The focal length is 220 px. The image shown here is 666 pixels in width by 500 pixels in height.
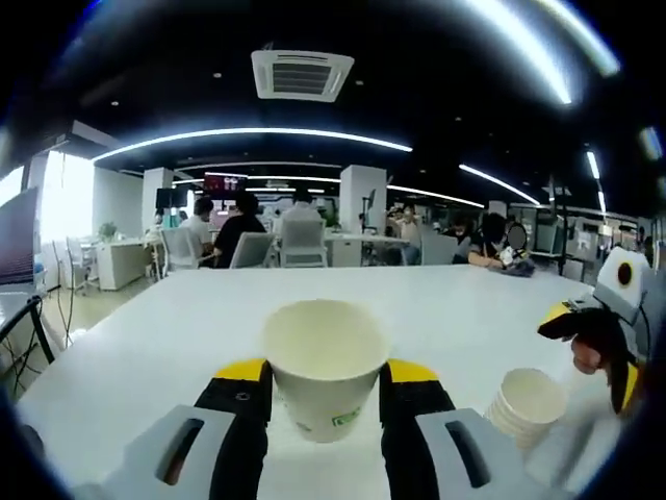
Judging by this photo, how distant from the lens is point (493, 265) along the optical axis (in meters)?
1.08

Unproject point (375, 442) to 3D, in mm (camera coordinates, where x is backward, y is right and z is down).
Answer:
(-174, 49, 196)

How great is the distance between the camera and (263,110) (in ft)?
8.83

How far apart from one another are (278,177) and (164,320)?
6080 mm

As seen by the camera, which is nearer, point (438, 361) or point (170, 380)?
point (170, 380)

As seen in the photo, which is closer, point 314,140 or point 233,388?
point 233,388

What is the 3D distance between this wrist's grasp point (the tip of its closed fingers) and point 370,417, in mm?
173

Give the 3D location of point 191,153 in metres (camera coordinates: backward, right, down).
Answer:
(-4.424, -3.596, -2.786)

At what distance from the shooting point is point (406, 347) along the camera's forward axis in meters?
0.37

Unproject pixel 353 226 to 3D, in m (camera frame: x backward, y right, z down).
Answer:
(-5.541, 0.592, -0.864)

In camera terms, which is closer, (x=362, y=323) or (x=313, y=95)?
(x=362, y=323)

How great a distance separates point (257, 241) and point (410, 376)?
1.71 meters

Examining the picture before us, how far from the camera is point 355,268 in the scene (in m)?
1.05

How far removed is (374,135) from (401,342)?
401.9 cm

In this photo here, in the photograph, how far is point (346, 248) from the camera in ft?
9.86

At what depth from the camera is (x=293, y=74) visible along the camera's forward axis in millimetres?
1662

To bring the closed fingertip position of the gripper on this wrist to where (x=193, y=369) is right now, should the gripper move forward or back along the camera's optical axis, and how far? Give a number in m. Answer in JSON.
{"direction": "forward", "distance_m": 0.142}

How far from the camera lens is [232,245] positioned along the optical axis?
1743 millimetres

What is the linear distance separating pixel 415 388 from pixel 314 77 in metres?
2.58

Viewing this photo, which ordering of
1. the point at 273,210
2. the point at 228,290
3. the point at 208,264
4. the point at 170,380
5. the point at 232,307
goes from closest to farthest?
the point at 170,380, the point at 232,307, the point at 228,290, the point at 208,264, the point at 273,210

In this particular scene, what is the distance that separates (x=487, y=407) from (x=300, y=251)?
2317mm

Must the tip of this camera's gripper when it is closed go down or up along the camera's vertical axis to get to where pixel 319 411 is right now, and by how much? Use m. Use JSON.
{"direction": "down", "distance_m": 0.024}

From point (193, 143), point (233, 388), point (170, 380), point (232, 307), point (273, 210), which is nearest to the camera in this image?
point (233, 388)

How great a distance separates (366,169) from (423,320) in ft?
18.61

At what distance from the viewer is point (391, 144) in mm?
3713

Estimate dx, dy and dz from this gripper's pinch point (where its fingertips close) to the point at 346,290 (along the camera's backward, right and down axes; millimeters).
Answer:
(-599, 55, 47)

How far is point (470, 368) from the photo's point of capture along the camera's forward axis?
284 mm
